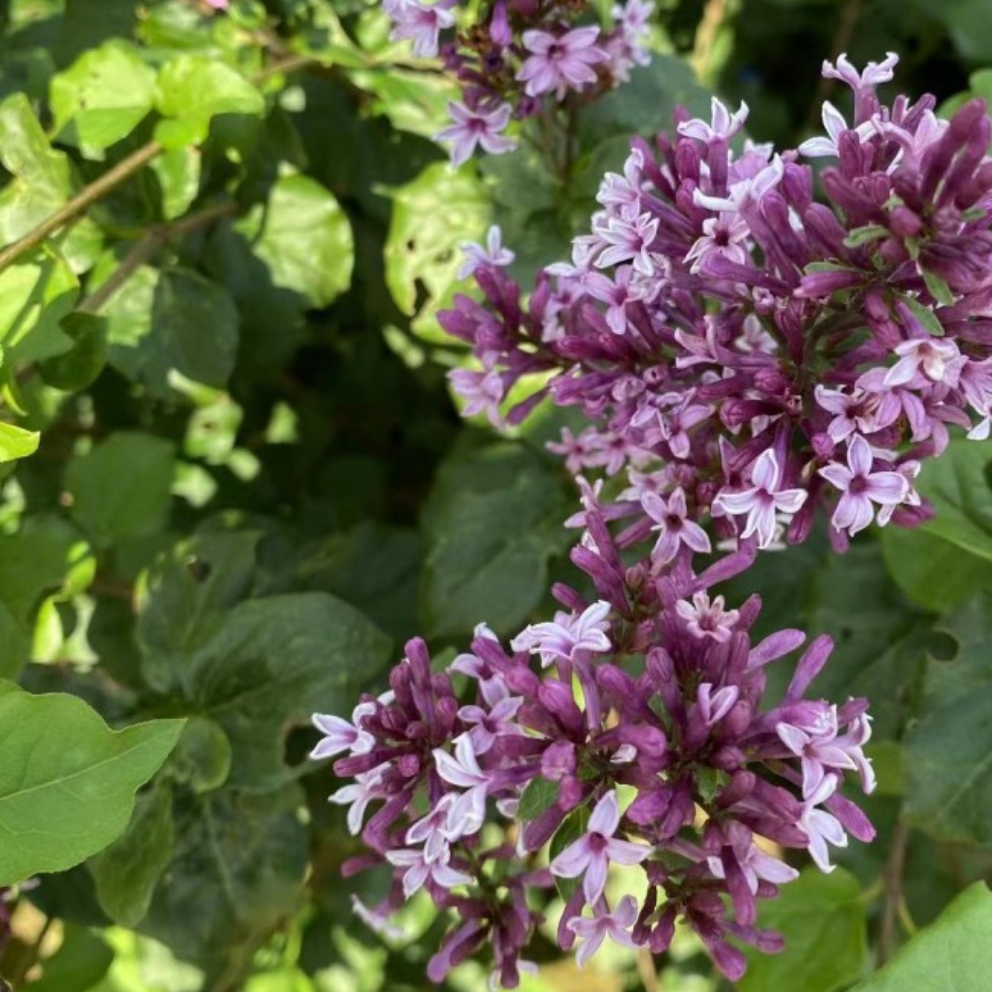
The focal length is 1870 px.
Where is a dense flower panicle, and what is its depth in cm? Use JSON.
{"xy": [681, 505], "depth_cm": 23.2}
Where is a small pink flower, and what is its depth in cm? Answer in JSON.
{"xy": [599, 850], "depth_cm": 21.5}
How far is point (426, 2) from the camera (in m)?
0.268
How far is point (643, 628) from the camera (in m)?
0.228
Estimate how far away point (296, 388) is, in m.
0.407
